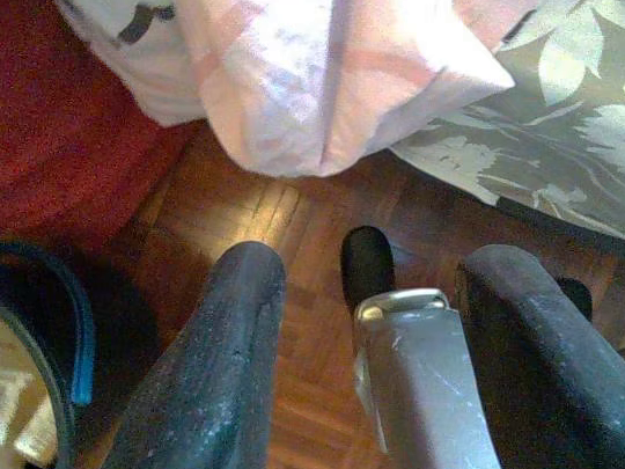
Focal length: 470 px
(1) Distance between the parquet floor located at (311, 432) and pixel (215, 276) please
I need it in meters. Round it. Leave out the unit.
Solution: 0.65
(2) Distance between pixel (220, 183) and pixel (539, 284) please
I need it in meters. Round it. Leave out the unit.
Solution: 0.62
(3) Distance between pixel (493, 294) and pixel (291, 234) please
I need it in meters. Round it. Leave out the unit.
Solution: 0.58
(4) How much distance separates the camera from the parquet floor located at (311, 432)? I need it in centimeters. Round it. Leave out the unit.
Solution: 67
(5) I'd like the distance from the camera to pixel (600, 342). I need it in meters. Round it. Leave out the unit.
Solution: 0.06
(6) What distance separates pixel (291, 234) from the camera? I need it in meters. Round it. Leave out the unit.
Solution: 0.66
